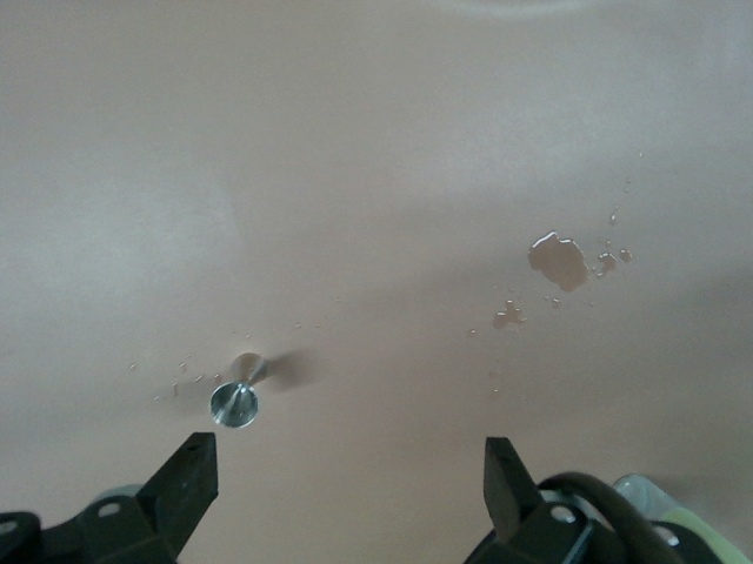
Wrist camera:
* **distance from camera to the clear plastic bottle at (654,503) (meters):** 0.609
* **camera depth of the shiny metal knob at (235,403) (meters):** 0.458
